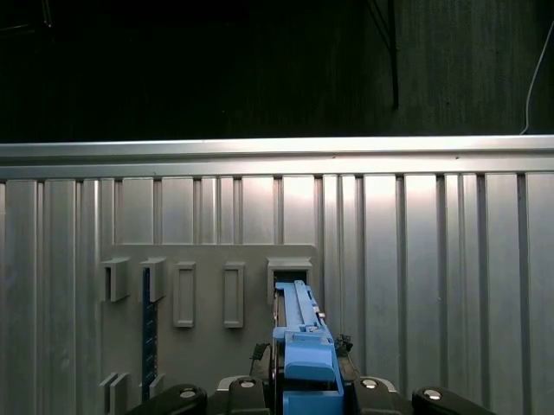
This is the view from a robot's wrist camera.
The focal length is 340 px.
What's the depth to point (235, 115) (inches)? Round it. Digits only. 45
Is point (296, 100) nearer the camera than point (415, 257), or is it the reverse? point (415, 257)
I need the actual distance from point (138, 329) to point (296, 100), not the on-screen one. (Unit: inches) Round it. Digits only. 38
the camera and point (434, 41) less than 94 in apart? (yes/no) Yes.
Between point (415, 257) and point (397, 65), what's the distance (inches)? Round it. Digits only. 39
